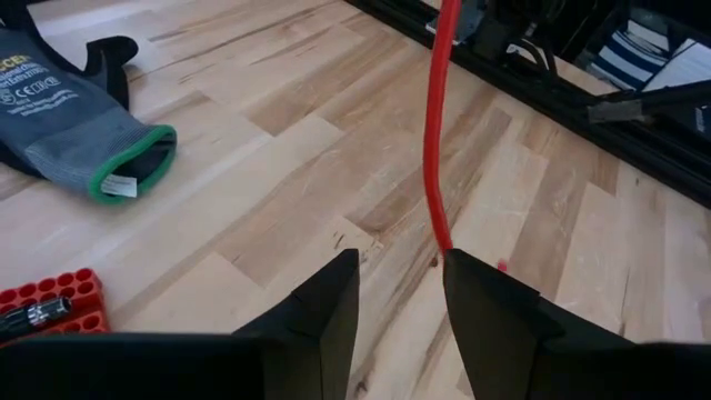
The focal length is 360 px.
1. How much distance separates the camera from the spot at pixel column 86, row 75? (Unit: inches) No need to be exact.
Somewhere near 11 inches.
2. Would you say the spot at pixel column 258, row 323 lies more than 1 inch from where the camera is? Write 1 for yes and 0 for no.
1
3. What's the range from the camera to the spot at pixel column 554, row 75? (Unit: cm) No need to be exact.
The depth is 45 centimetres.
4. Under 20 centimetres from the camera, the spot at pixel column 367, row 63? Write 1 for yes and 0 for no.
0
